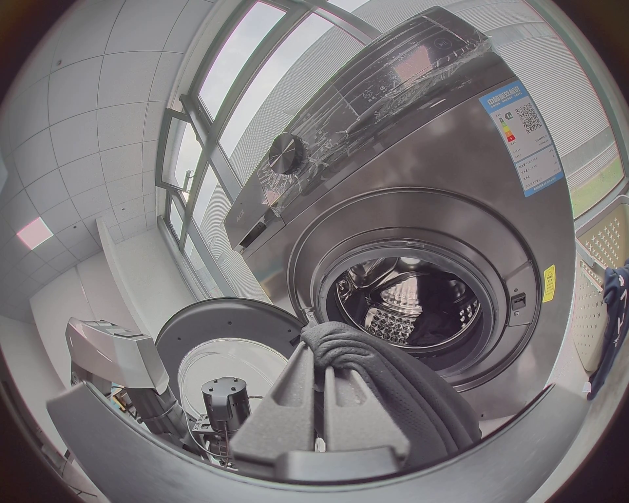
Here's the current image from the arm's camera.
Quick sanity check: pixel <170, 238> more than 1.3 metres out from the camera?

Yes.

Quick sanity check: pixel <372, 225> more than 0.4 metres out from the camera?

No.

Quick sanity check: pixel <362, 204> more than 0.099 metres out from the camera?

Yes.

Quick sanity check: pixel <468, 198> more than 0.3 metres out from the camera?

No.

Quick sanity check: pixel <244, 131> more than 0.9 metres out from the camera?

Yes.

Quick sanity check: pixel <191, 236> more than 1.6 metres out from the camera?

Yes.

